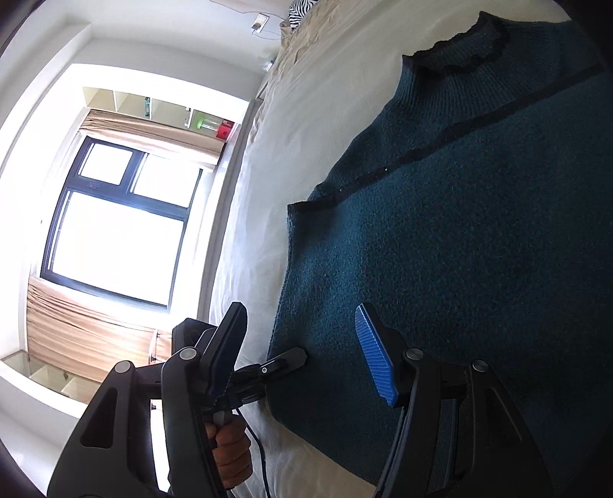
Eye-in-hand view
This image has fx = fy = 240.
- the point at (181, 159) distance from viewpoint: 2.16 meters
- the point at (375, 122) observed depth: 0.19 meters
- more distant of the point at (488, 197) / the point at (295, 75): The point at (295, 75)
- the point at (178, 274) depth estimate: 2.04 meters
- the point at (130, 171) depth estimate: 1.95 meters
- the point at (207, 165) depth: 2.26 meters
